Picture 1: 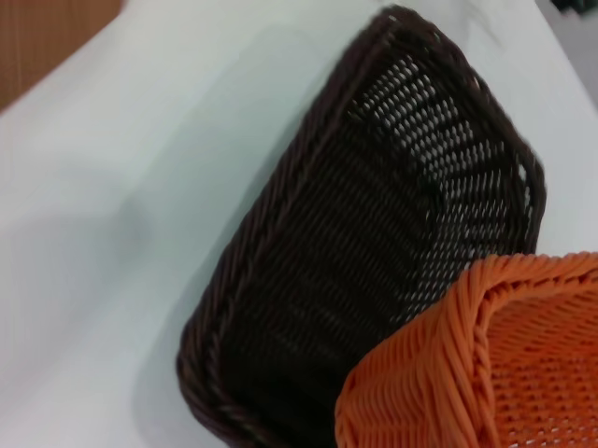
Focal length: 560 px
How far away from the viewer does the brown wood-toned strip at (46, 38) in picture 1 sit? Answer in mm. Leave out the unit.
305
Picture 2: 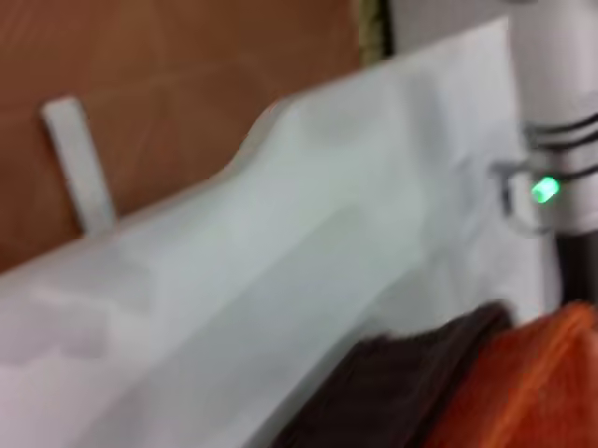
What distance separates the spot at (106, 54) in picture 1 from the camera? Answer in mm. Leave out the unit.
337
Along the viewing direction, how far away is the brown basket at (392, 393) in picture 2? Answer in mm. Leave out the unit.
282
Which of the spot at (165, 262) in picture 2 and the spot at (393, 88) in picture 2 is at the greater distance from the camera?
spot at (393, 88) in picture 2
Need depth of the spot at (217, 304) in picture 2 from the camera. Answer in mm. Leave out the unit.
277
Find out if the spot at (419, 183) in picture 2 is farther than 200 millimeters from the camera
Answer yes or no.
Yes
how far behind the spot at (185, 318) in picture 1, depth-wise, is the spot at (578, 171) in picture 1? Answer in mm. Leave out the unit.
335
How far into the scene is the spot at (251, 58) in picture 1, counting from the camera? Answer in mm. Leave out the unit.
402
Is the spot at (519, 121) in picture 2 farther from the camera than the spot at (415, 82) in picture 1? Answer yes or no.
Yes
